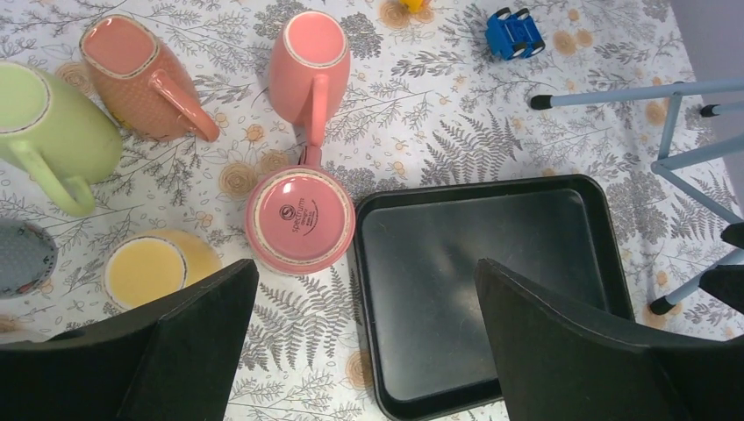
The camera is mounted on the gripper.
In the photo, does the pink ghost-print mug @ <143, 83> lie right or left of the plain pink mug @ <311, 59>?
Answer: left
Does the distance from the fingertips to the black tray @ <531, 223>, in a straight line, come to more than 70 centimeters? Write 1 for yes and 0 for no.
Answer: 0
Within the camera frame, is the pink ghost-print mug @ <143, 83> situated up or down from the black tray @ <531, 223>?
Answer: up
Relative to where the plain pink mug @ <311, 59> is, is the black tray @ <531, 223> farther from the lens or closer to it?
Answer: farther
